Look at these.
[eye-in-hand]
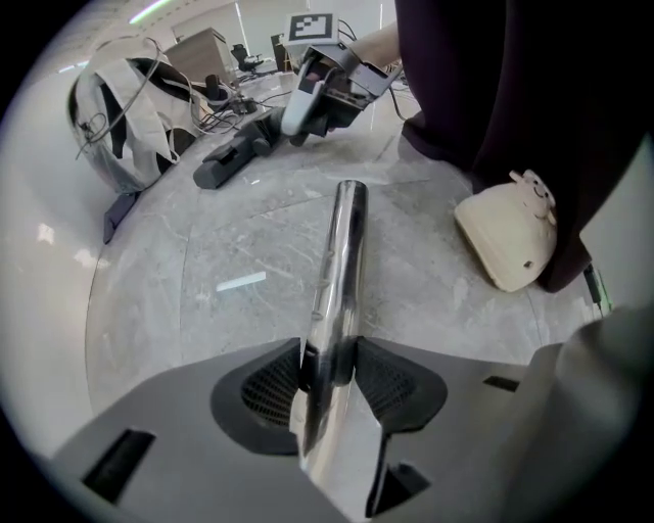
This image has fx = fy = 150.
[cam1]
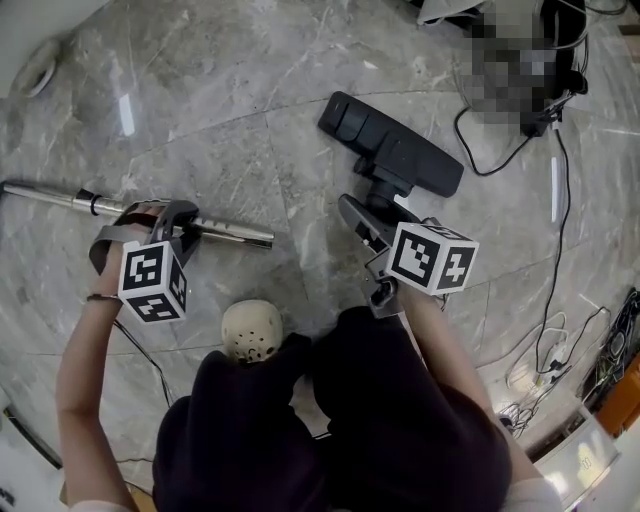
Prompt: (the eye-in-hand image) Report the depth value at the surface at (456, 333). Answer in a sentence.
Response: In camera coordinates, the surface at (456, 333) has a depth of 105 mm.

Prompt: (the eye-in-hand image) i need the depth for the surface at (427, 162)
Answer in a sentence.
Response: The z-distance from the camera to the surface at (427, 162) is 196 mm.

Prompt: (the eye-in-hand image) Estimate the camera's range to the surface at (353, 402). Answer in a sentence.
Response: The distance from the camera to the surface at (353, 402) is 95 mm.

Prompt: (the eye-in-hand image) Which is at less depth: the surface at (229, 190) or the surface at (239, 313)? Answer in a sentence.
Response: Of the surface at (229, 190) and the surface at (239, 313), nearest the camera position is the surface at (239, 313).

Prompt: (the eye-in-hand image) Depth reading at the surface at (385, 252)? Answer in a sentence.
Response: Looking through the camera, the surface at (385, 252) is about 139 mm away.

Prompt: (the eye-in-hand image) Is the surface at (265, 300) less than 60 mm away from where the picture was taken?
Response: nope

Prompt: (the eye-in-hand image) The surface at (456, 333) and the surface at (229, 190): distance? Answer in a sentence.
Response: From the surface at (456, 333) to the surface at (229, 190) it is 319 mm.

